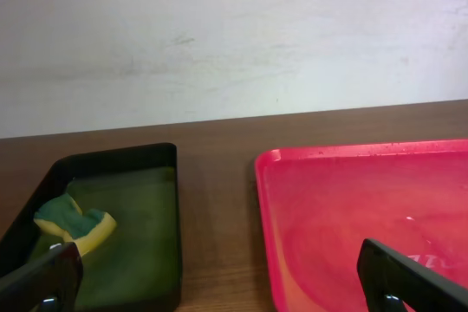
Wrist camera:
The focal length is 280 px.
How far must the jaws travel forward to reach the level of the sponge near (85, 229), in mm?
About 174 millimeters along the axis.

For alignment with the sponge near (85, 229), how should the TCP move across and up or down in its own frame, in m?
Go 0.151 meters to the left and 0.138 meters down.

